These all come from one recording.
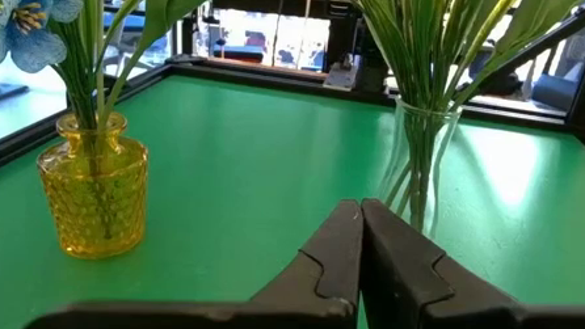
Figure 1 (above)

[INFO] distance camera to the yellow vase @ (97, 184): 31.1 centimetres
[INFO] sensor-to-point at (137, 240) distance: 35.7 centimetres
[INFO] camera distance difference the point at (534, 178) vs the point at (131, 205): 20.0 centimetres
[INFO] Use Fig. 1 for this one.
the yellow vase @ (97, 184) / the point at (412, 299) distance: 29.5 centimetres
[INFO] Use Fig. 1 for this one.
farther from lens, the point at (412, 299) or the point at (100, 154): the point at (100, 154)
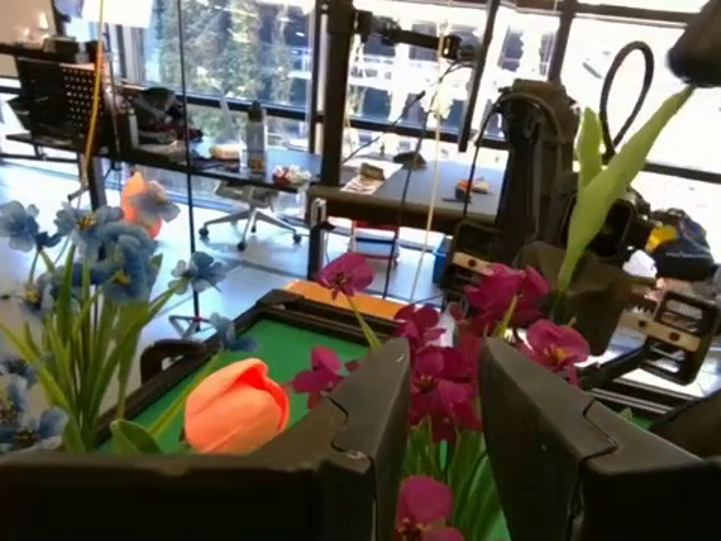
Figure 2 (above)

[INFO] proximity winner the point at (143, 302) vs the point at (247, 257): the point at (143, 302)
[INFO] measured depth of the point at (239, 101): 371.6 centimetres
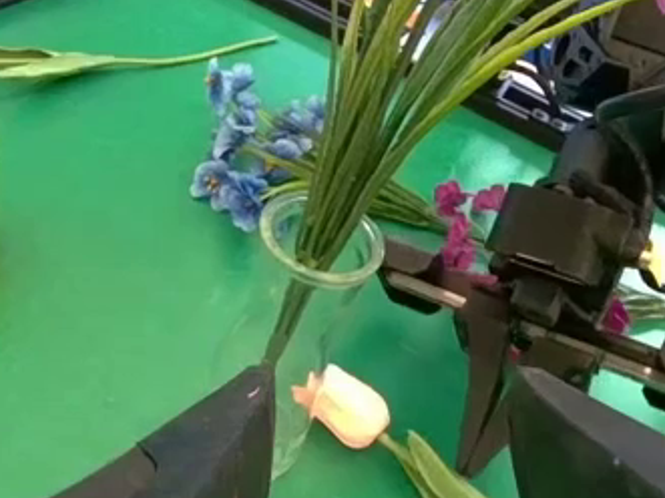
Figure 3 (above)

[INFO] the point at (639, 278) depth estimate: 54.1 centimetres
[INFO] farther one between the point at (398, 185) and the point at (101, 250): the point at (398, 185)
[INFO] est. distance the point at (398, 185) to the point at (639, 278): 21.8 centimetres
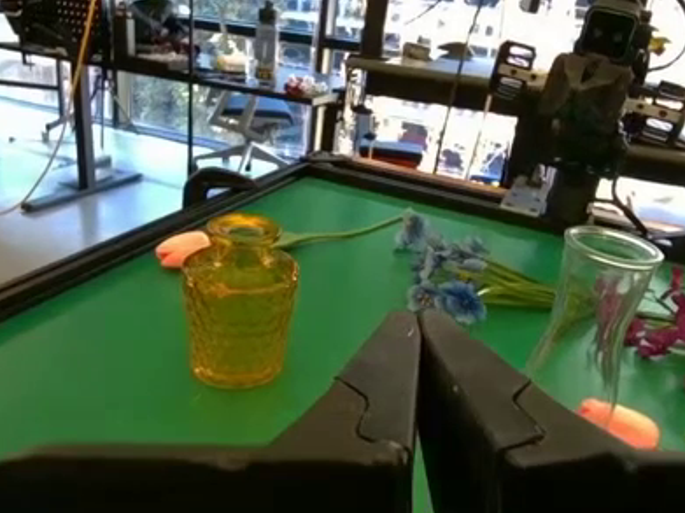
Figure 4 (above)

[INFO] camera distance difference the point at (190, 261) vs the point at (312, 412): 29.1 centimetres
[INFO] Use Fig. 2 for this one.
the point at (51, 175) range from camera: 405.7 centimetres
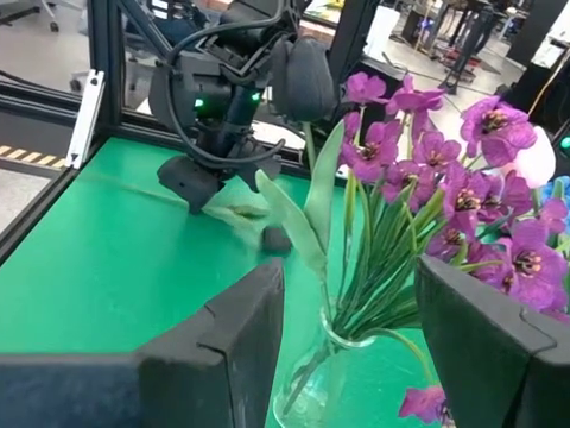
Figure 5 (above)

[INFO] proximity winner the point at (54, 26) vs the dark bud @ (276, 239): the dark bud @ (276, 239)
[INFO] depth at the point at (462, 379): 7.6 centimetres
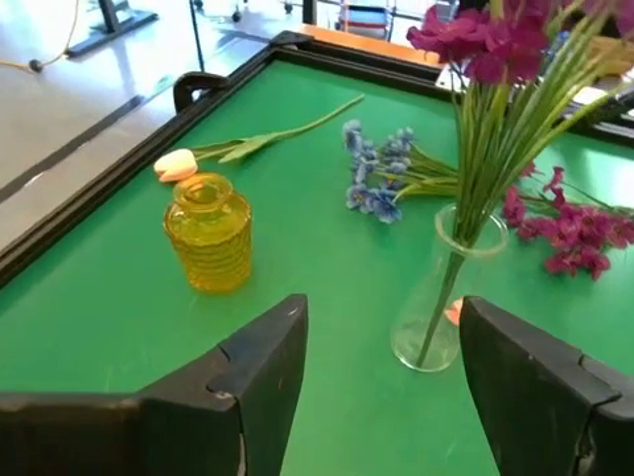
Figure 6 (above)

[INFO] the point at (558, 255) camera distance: 43.1 centimetres
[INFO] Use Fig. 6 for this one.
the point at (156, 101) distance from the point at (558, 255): 227.0 centimetres
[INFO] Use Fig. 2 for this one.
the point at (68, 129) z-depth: 230.0 centimetres
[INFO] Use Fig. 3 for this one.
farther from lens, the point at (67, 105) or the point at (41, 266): the point at (67, 105)
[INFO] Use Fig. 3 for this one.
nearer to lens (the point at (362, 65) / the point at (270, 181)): the point at (362, 65)
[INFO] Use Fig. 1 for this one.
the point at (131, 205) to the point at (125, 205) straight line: 0.6 centimetres
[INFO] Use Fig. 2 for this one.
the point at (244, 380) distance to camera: 19.0 centimetres
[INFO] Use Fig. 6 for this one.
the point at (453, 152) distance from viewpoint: 57.8 centimetres
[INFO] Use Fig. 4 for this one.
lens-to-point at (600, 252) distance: 26.2 centimetres
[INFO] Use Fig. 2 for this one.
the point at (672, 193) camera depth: 302.9 centimetres
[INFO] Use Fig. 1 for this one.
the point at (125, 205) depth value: 33.1 centimetres
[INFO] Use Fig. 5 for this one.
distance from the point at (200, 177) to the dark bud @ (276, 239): 14.0 centimetres
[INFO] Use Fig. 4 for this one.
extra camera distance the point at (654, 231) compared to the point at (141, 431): 37.2 centimetres
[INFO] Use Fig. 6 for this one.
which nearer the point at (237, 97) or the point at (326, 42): the point at (237, 97)
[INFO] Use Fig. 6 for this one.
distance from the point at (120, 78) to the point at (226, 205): 244.6 centimetres
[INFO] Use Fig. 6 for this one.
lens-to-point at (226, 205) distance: 36.2 centimetres
